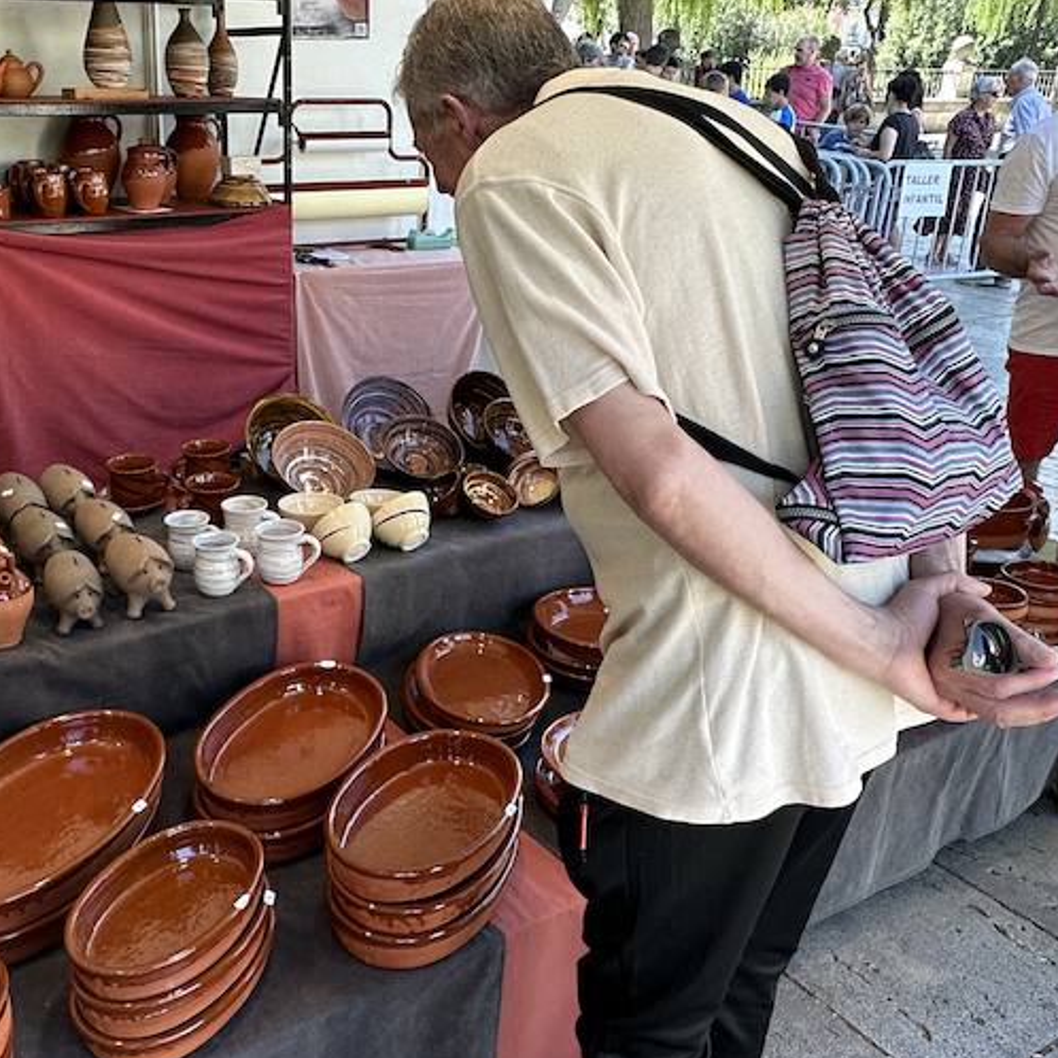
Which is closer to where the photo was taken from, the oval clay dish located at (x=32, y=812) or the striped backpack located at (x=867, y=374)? The closer one is the striped backpack.
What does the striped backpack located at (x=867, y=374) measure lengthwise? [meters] Maybe 0.38 meters.
